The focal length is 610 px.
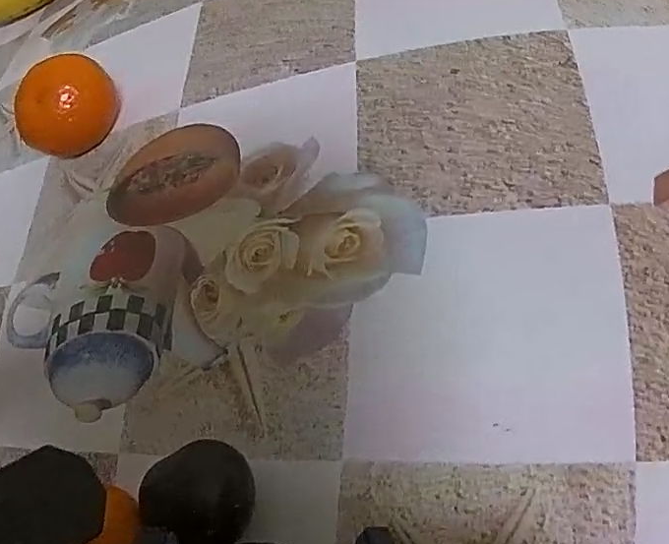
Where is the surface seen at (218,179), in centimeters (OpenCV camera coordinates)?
(-3.5, -3.0, 18.6)

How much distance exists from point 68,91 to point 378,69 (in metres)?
0.108

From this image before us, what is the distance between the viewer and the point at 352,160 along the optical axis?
0.171 m

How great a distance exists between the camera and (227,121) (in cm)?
19.7

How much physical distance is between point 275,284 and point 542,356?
0.071 m

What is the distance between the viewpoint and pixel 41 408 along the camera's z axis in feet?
0.568

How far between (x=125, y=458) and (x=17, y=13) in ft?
0.995

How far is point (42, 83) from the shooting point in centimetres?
19.6

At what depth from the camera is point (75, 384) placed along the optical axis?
17.2 centimetres

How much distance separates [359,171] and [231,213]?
0.040 m

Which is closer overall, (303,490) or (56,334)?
(303,490)

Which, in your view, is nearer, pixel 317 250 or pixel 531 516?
pixel 531 516

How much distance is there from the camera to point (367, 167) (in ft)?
0.550

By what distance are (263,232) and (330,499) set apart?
7.6 centimetres

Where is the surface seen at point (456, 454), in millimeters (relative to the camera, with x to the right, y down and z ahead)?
(27, 39, 125)

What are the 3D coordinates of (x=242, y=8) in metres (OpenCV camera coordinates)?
(-0.033, -0.107, 0.223)

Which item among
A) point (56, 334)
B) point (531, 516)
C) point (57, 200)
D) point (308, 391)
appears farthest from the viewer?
point (57, 200)

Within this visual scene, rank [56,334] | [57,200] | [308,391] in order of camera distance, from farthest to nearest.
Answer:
[57,200]
[56,334]
[308,391]

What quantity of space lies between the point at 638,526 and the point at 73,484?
4.35 inches

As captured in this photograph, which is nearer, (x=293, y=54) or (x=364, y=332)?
(x=364, y=332)

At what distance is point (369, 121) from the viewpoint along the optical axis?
17.4 centimetres

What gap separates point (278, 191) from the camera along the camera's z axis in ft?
0.575

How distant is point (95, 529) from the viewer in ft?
0.303
